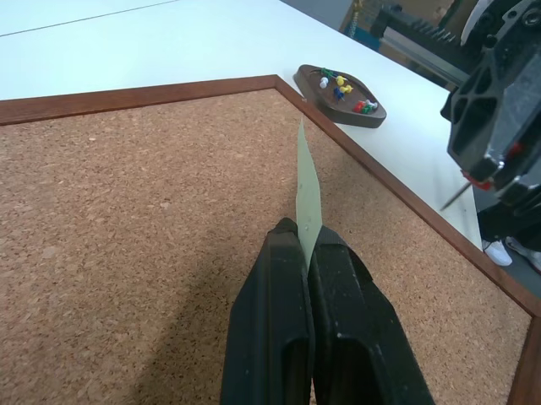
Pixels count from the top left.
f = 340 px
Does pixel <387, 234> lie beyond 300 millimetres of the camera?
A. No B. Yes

A

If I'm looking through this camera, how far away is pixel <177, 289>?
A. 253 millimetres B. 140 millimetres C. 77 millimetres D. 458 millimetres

B

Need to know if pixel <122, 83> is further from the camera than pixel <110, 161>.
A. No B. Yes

B

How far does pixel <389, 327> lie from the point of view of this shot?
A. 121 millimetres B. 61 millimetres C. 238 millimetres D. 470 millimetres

B

